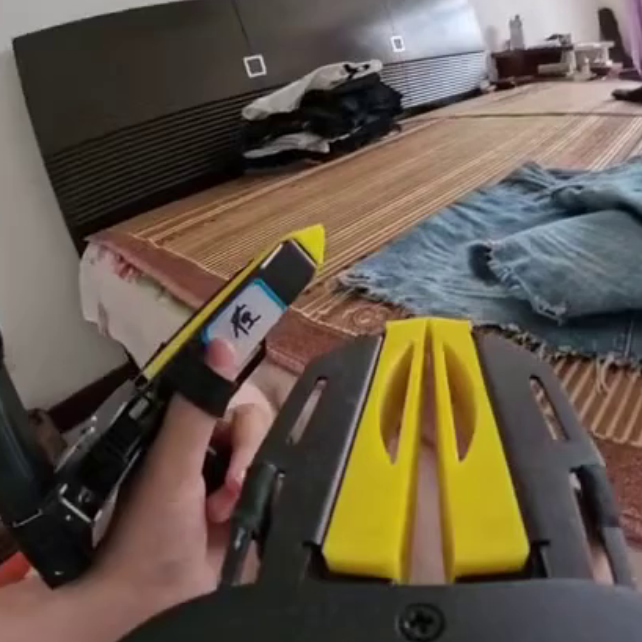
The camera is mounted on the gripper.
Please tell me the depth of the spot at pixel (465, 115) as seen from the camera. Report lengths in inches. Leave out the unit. 53.3
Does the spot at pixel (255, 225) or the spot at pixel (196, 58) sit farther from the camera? spot at pixel (196, 58)
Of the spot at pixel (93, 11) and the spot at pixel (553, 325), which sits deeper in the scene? spot at pixel (93, 11)
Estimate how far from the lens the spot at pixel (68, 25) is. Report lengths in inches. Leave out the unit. 43.9
